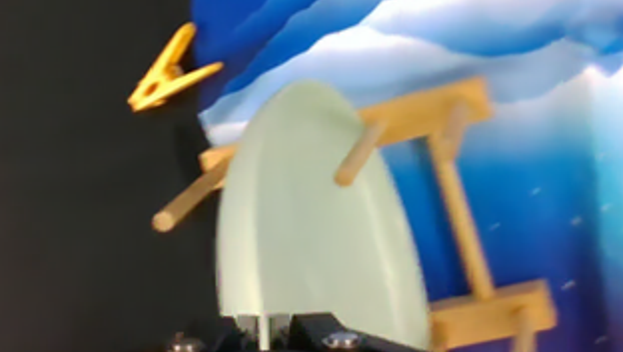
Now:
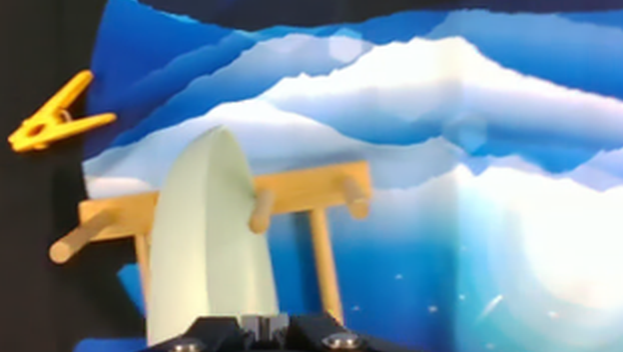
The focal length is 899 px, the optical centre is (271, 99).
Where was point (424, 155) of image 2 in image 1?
[547, 60]
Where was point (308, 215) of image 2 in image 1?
[426, 139]
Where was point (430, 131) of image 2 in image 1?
[550, 33]
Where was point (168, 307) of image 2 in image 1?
[231, 293]
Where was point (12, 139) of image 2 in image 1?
[131, 100]
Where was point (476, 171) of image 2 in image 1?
[609, 71]
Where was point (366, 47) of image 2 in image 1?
out of view
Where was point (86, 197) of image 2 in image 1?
[208, 145]
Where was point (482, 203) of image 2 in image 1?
[620, 103]
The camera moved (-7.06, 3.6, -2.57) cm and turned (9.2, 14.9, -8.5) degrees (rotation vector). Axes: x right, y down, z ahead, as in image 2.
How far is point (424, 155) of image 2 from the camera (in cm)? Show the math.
In image 1: (547, 60)
Lens distortion: small
Corrected for the turn = (547, 60) rotated by (-9.2, -14.9, 8.5) degrees = (299, 227)
Parallax in x = 299 − 424 = -125 px
Pixels from centre = 299 − 271 = 28 px
Depth = (focal length × move right − pixels from centre × move ahead) ÷ parallax = (899 × (-7.06) − 28 × (-2.57)) ÷ (-125) = (-6346.94 − (-71.96)) ÷ (-125) = -6274.98 ÷ (-125) = 50.2 cm
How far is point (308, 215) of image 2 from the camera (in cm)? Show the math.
In image 1: (426, 139)
Lens distortion: small
Corrected for the turn = (426, 139) rotated by (-9.2, -14.9, 8.5) degrees = (173, 291)
Parallax in x = 173 − 308 = -135 px
Pixels from centre = 173 − 271 = -98 px
Depth = (focal length × move right − pixels from centre × move ahead) ÷ parallax = (899 × (-7.06) − (-98) × (-2.57)) ÷ (-135) = (-6346.94 − 251.86) ÷ (-135) = -6598.8 ÷ (-135) = 48.9 cm
